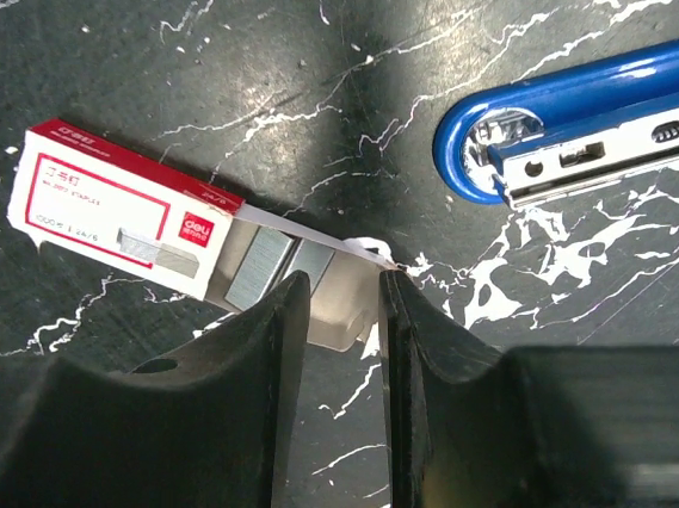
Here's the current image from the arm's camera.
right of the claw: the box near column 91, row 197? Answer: Nope.
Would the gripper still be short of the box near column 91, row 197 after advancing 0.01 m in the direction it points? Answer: Yep.
